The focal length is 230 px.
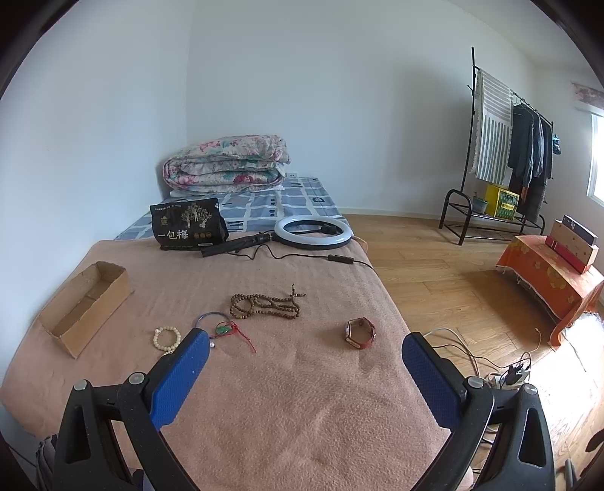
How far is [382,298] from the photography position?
0.507 m

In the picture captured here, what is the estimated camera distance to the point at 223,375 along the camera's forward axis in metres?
0.322

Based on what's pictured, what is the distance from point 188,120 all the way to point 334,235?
60.66 inches

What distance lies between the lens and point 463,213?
1.459 m

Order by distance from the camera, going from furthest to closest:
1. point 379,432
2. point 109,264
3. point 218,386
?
point 109,264, point 218,386, point 379,432

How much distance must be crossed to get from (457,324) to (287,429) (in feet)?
3.001

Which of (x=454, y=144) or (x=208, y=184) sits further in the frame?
(x=454, y=144)

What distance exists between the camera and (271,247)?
687 mm

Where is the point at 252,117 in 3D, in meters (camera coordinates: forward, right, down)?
(1.451, -0.378, -1.077)

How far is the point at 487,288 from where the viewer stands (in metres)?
1.050

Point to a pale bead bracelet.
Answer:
(167, 337)

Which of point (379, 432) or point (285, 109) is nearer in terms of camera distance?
point (379, 432)

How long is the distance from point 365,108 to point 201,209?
1.553 meters

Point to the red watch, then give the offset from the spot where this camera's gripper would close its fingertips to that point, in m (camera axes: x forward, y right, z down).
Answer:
(359, 332), offset (0.282, 0.104, 0.094)

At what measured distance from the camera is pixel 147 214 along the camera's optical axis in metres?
1.023

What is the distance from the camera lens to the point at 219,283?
1.729 feet

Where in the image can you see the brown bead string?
(266, 305)

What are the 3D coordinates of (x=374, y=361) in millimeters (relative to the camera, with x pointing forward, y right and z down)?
(355, 120, 167)

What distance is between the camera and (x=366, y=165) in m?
1.722

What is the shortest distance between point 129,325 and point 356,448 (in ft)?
1.567
